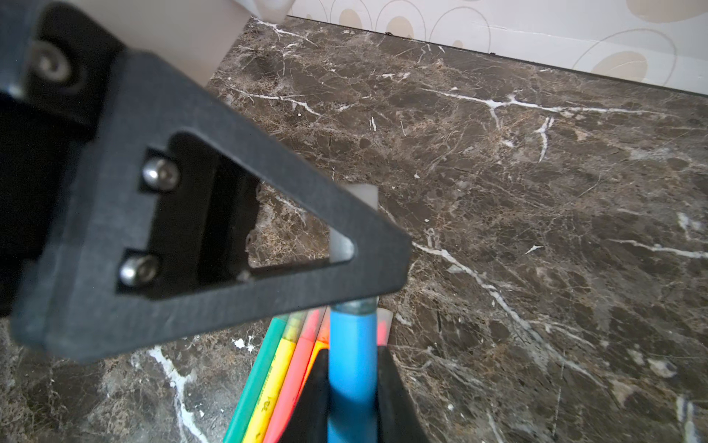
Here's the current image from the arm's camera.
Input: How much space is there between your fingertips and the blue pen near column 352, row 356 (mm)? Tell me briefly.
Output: Right now, the blue pen near column 352, row 356 is 23 mm from the gripper tips.
